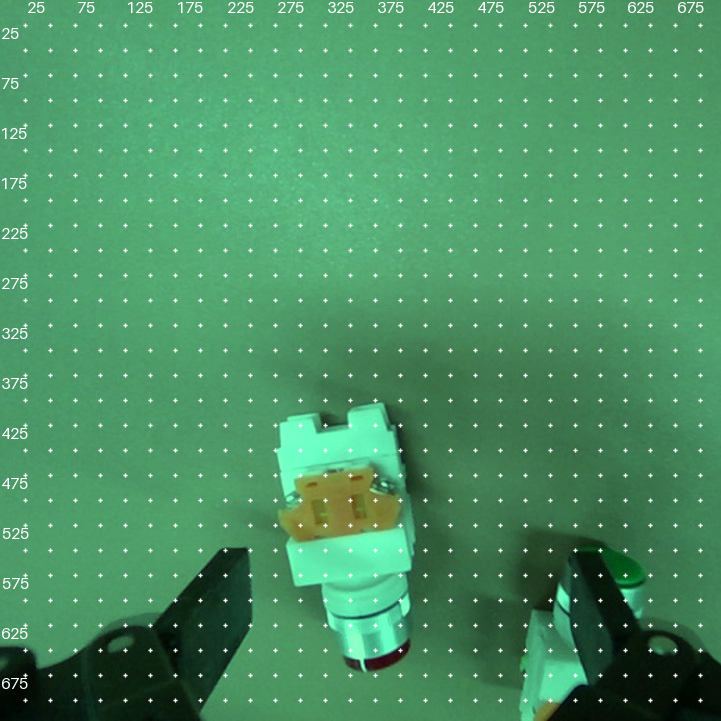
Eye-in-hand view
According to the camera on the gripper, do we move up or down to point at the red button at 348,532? up
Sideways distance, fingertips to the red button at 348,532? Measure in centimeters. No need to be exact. 2 left
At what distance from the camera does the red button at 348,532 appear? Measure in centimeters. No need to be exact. 18
